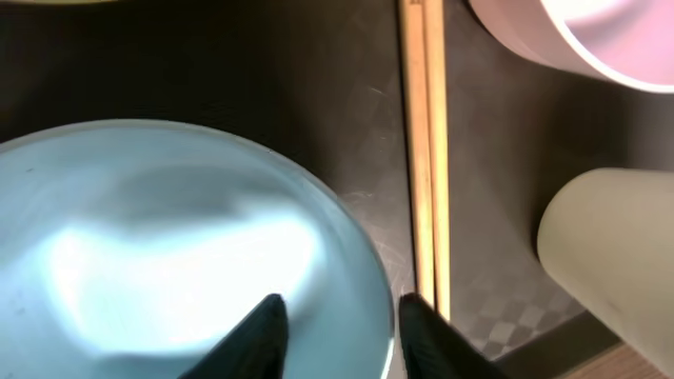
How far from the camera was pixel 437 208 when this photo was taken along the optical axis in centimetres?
13.8

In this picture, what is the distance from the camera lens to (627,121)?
0.152 meters

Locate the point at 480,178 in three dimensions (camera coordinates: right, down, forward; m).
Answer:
(0.060, -0.005, 0.144)

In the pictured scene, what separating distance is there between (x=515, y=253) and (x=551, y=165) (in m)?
0.043

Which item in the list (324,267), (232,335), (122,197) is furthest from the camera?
(324,267)

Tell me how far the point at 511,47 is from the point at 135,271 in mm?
160

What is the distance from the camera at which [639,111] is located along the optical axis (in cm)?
15.2

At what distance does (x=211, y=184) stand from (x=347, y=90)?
0.058 m

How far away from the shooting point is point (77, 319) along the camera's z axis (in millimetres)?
117

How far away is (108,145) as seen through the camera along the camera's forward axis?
0.085m

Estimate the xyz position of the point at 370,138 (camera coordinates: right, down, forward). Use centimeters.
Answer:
(1.2, -2.0, 13.0)

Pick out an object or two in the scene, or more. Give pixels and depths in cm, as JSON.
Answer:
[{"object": "blue bowl", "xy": [159, 242], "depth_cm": 12.1}, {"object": "chopsticks", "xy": [427, 158], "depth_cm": 13.2}]

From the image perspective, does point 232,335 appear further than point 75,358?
No

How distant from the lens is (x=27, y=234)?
0.097 metres

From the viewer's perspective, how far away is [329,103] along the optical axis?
123 mm

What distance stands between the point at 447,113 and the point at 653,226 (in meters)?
0.076

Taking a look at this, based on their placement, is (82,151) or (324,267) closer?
(82,151)

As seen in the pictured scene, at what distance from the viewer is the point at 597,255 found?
124mm
